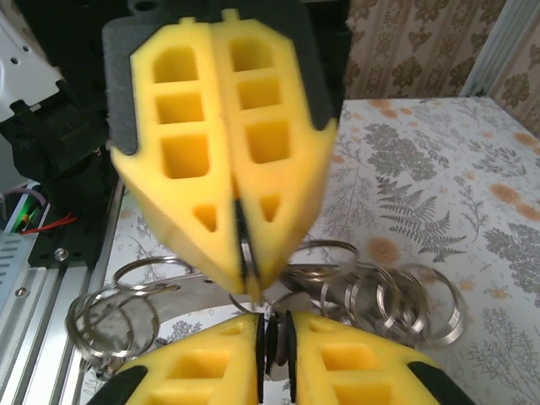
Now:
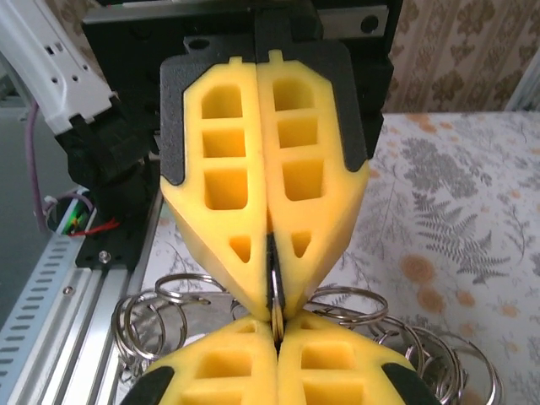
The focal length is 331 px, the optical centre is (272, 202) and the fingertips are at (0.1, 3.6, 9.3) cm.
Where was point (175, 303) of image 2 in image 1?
[140, 295]
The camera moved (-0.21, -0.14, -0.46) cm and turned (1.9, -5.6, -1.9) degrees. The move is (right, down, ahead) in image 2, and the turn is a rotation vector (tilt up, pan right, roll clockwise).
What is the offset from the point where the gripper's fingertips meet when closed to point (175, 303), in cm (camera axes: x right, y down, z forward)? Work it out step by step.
Match in image 1: (140, 295)
Lens distortion: small
Corrected for the turn = (140, 295) rotated by (-1.9, 5.6, 1.9) degrees = (172, 300)
Shift in x = 172 - 175 = -3 px, too small to triangulate
Depth by eye ≈ 33.0 cm
Right of the camera = (x - centre x) × depth / focal length = (175 - 272) × 33.0 / 331 = -9.7 cm
Down from the camera = (y - centre y) × depth / focal length = (303 - 202) × 33.0 / 331 = 10.1 cm
Offset = (right, down, depth) - fingertips = (-9.7, 10.1, 33.0) - (0.1, 3.6, 9.3) = (-9.8, 6.5, 23.7) cm
Would the fingertips close on that exact spot? no
